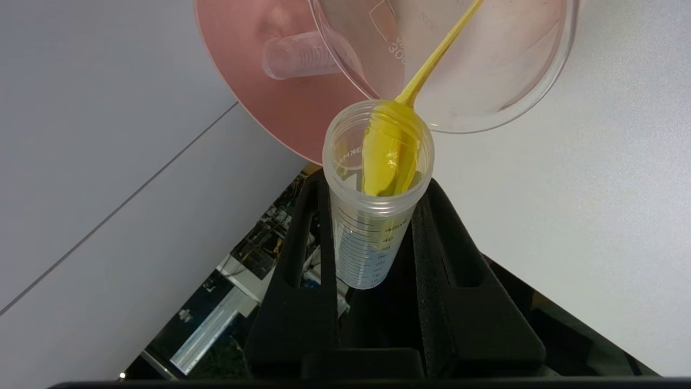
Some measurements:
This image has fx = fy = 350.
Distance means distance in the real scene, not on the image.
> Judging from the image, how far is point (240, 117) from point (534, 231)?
14.5 inches
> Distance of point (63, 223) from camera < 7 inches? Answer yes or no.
No
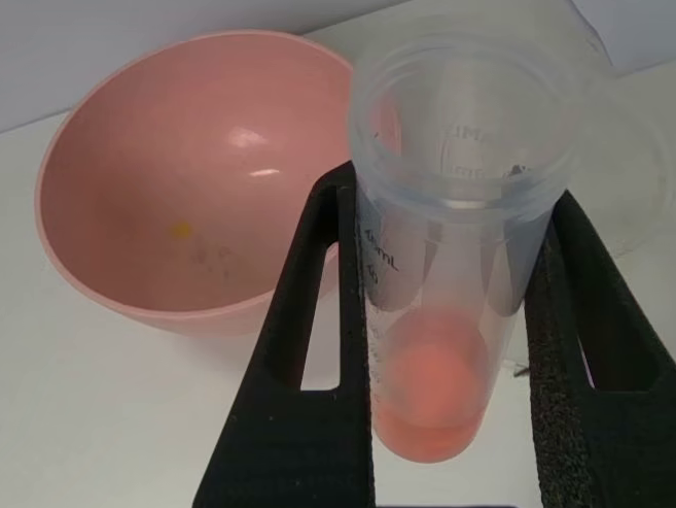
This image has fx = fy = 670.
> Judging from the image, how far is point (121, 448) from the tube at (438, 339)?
9.3 inches
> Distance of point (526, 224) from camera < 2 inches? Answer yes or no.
No
